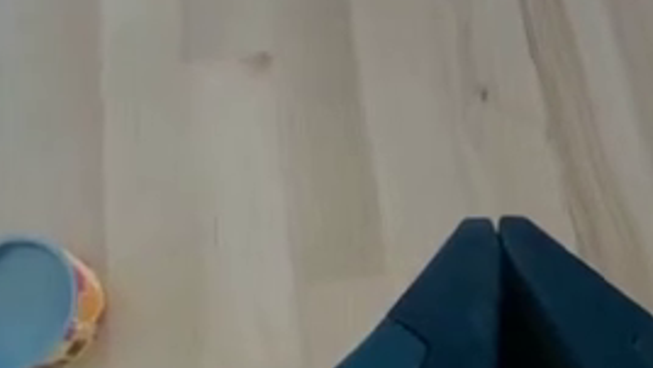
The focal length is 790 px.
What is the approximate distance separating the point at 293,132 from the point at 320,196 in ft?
0.125

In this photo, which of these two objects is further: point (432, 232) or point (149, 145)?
point (149, 145)

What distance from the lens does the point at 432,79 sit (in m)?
0.419

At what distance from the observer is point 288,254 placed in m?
0.406

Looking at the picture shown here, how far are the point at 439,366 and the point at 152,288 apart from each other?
1.186 feet

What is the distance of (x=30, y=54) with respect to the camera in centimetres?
46.0

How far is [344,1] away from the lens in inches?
17.30

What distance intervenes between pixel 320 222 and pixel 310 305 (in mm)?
41

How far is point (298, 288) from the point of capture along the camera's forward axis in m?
0.400

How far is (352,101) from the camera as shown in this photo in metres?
0.423

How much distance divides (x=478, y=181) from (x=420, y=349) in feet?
1.112

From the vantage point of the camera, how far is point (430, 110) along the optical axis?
0.415 m

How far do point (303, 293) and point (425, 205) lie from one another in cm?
7.4

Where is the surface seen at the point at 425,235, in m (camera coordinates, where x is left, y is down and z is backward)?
(-0.050, 0.025, -0.397)

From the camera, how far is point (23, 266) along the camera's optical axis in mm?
395

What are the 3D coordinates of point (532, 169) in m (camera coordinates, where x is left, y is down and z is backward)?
(-0.106, -0.008, -0.397)

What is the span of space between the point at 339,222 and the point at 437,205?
0.050 metres

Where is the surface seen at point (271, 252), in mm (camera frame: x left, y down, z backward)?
(26, 33, -407)

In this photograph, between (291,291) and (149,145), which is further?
(149,145)

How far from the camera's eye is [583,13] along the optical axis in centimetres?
41.6
